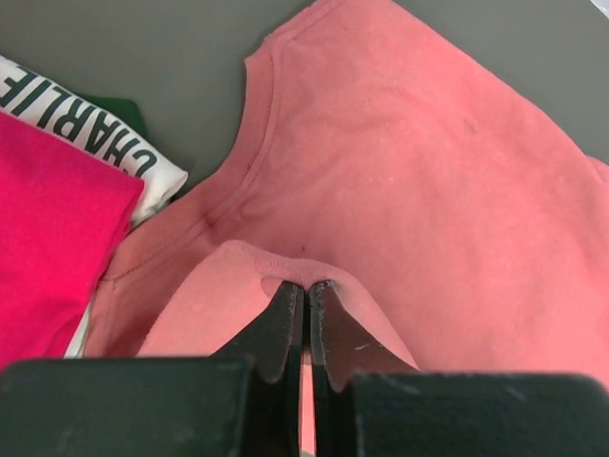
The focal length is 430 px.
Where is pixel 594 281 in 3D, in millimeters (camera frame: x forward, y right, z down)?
(374, 255, 46)

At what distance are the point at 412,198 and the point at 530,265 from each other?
4.84 inches

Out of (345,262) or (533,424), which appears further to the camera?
(345,262)

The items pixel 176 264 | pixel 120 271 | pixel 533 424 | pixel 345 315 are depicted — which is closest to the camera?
pixel 533 424

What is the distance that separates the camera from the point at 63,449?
0.099ft

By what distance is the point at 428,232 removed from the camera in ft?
1.086

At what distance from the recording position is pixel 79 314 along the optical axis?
228mm

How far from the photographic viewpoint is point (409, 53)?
12.81 inches

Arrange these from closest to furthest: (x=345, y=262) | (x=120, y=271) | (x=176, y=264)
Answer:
1. (x=120, y=271)
2. (x=176, y=264)
3. (x=345, y=262)

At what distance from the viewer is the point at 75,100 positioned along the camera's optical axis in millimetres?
259

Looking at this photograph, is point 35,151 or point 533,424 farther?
point 35,151

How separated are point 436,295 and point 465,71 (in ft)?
0.583

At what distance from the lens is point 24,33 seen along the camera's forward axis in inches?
10.49

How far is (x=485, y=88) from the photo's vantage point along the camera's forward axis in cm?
34.0

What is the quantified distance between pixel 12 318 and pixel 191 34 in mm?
204

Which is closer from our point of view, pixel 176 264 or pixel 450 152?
pixel 176 264

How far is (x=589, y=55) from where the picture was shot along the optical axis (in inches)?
14.36

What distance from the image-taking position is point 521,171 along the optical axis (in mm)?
352

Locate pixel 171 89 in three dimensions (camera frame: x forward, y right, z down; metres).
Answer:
(0.287, -0.089, -0.093)

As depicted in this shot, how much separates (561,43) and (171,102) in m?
0.321

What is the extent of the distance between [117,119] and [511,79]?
302 mm

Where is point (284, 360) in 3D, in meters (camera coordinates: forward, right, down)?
(0.076, -0.003, 0.023)

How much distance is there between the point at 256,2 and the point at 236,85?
6.0cm
